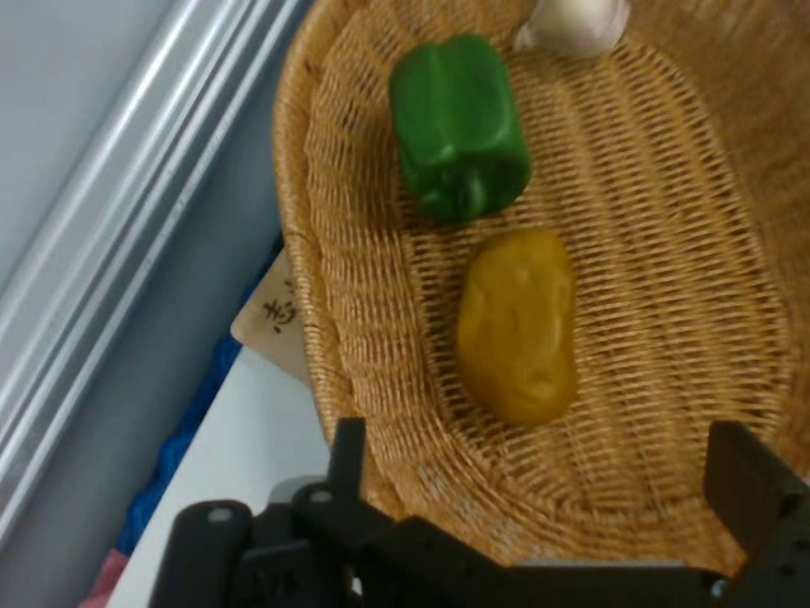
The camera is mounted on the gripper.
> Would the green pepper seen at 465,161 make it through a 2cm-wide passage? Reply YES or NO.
NO
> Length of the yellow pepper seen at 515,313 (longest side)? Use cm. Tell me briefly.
It's 9.1cm long.
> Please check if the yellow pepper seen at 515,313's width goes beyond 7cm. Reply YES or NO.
NO
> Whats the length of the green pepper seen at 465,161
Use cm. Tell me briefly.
9.0cm, roughly.
